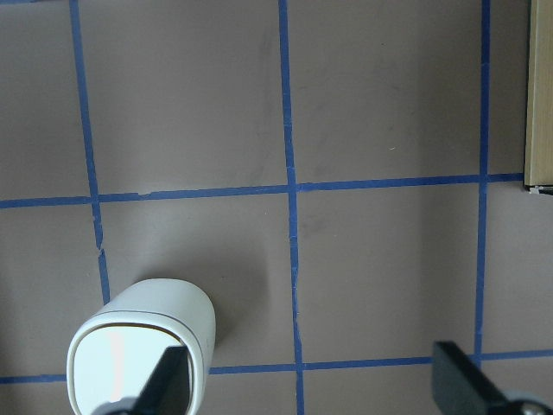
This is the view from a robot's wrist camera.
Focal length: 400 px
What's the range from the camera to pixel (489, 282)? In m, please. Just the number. 0.512
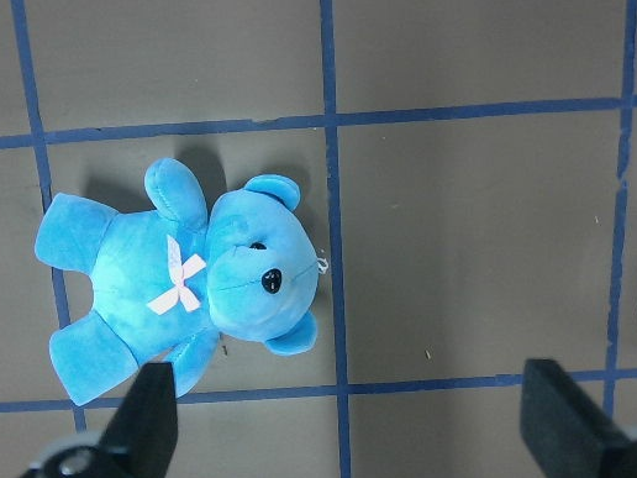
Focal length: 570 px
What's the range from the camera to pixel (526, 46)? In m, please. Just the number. 0.457
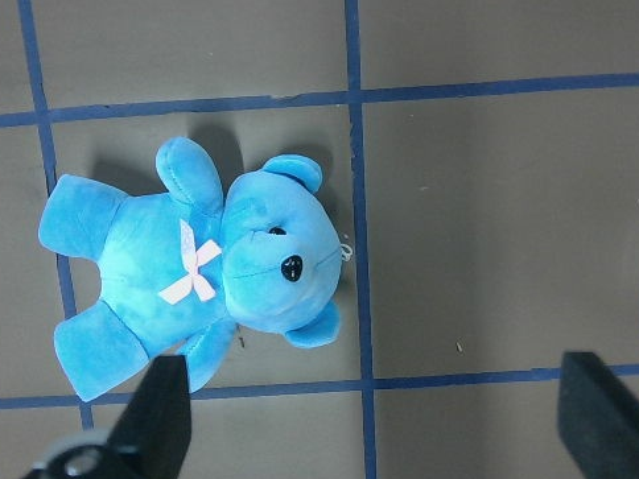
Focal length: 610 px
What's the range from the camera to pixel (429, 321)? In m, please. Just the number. 0.487
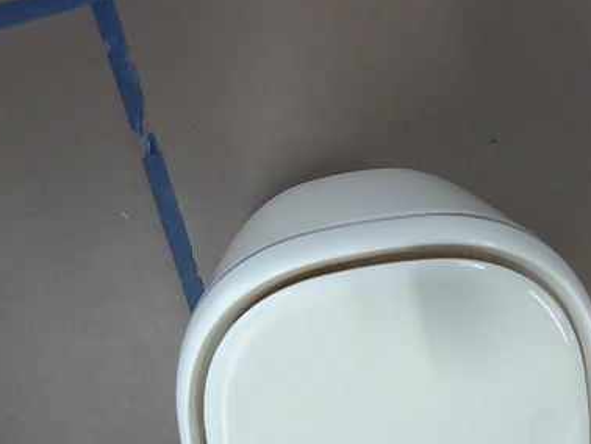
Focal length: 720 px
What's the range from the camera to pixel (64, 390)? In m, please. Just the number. 0.358
